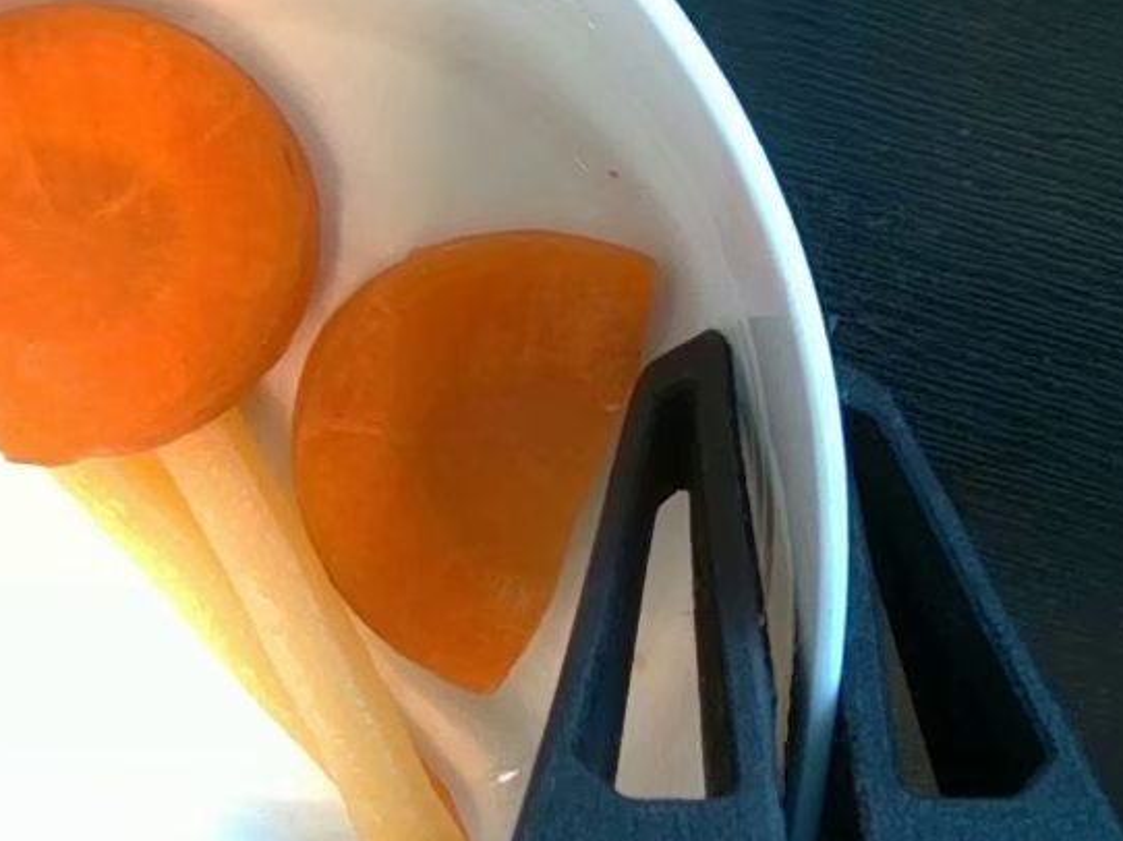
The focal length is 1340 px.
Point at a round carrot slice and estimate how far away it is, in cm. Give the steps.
Position in the image: (475, 357)
Edge pixels: (382, 637), (517, 233)
Apparent size = √((517 - 382)² + (637 - 233)²) = 426 px
Actual size ≈ 4.8 cm
Distance from the camera = focal length × actual size / apparent size = 1340 × 4.8 / 426 = 15.1 cm
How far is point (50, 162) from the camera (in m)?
0.138
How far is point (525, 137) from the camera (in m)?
0.140
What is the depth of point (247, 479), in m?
0.149
